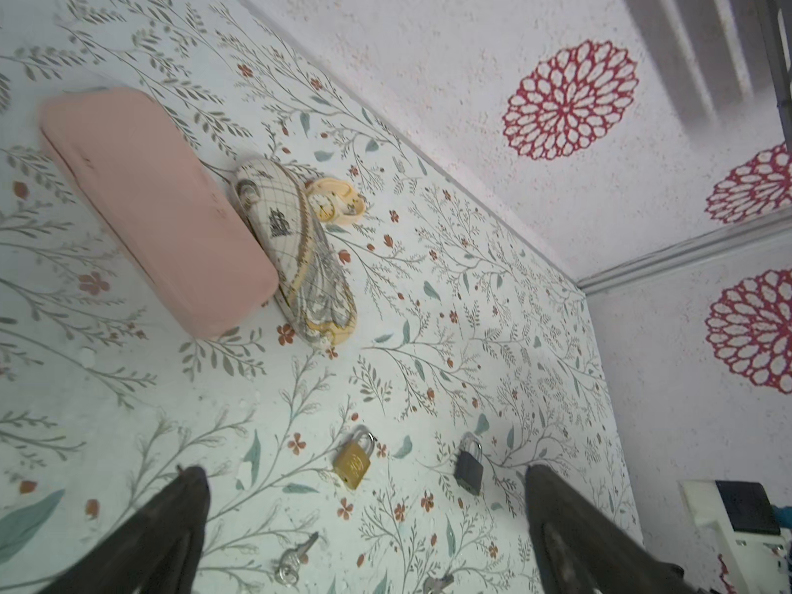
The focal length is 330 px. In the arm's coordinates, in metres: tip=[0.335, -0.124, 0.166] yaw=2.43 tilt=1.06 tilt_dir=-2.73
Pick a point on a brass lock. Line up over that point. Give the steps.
Brass lock: at (354, 461)
Where the gripper would land: (207, 474)
Gap right in the picture: about 0.106 m
Gap up in the picture: about 0.007 m
Picture right, in the arm's axes = (cos(yaw), sin(yaw)) = (cos(2.43), sin(2.43)) = (-0.757, 0.653)
Picture up, in the arm's axes = (-sin(yaw), cos(yaw)) = (-0.653, -0.757)
Move = gap right * picture right + gap up * picture up = 0.106 * (-0.757, 0.653) + 0.007 * (-0.653, -0.757) = (-0.085, 0.064) m
New position = tip + move = (0.335, -0.124) + (-0.085, 0.064) = (0.250, -0.060) m
Distance to move = sqrt((-0.085)^2 + 0.064^2) = 0.106 m
Lined up already (within 0.02 m)? 0.106 >= 0.02, so no
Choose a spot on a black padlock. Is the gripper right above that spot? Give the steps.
Black padlock: at (469, 471)
Where the gripper would land: (207, 474)
Gap right in the picture: about 0.253 m
Gap up in the picture: about -0.004 m
Picture right, in the arm's axes = (cos(yaw), sin(yaw)) = (cos(2.43), sin(2.43)) = (-0.757, 0.653)
Picture up, in the arm's axes = (-sin(yaw), cos(yaw)) = (-0.653, -0.757)
Move = gap right * picture right + gap up * picture up = 0.253 * (-0.757, 0.653) + (-0.004) * (-0.653, -0.757) = (-0.189, 0.168) m
New position = tip + move = (0.335, -0.124) + (-0.189, 0.168) = (0.146, 0.044) m
Distance to move = sqrt((-0.189)^2 + 0.168^2) = 0.253 m
Lined up (within 0.02 m)? 0.253 >= 0.02, so no
